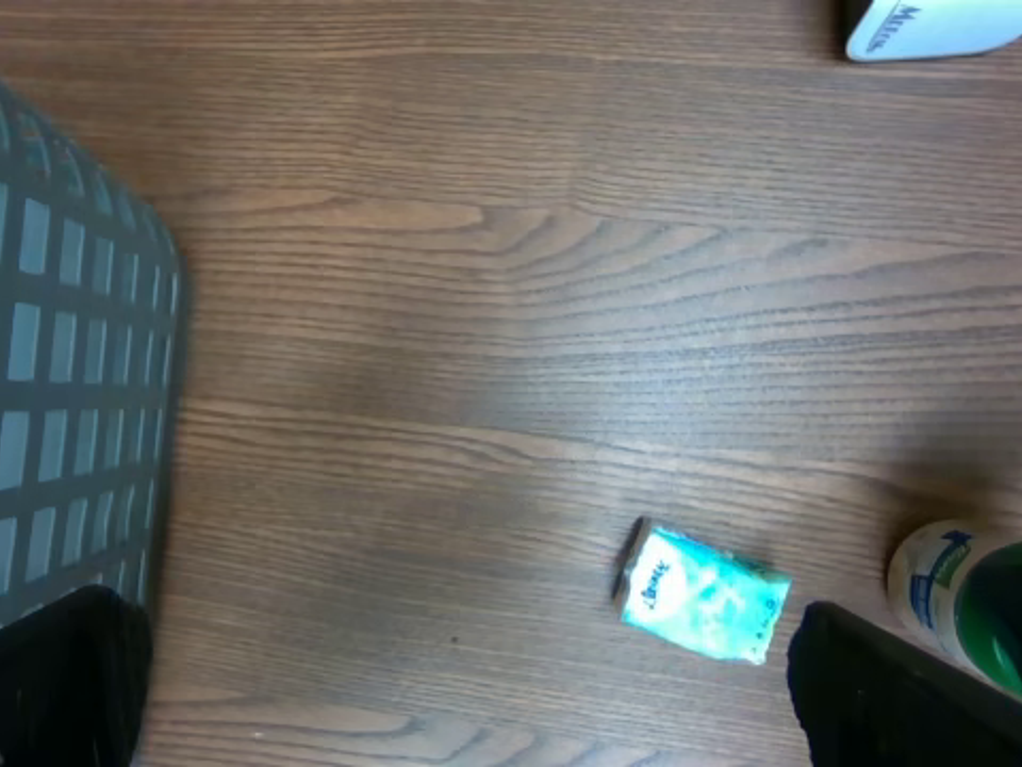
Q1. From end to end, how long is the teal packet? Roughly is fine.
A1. 8 centimetres.

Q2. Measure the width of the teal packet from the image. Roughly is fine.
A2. 5 centimetres.

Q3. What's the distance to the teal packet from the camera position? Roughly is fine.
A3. 34 centimetres.

